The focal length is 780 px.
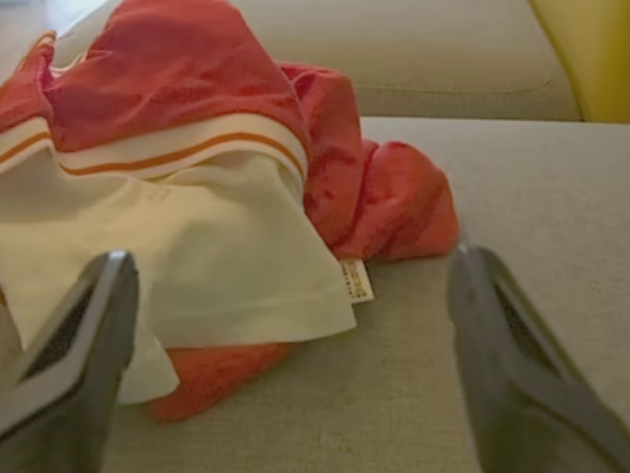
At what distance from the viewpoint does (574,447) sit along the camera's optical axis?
0.078 meters

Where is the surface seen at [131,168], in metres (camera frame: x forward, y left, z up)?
(0.298, 0.072, 0.026)

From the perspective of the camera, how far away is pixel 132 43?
306mm

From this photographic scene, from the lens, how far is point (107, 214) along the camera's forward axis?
0.275 meters

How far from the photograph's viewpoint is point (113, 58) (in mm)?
306

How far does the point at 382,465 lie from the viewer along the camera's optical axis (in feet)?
0.865

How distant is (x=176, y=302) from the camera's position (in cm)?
27.1

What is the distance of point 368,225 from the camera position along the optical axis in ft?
1.092

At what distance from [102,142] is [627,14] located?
534mm

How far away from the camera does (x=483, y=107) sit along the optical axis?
71.8 cm

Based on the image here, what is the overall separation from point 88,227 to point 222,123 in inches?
2.51

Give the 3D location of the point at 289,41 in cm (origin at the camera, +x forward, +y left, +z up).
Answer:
(74.5, 2.5, 18.9)

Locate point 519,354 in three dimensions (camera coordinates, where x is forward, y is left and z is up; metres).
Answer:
(0.089, -0.023, -0.013)

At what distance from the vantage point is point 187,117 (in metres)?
0.297
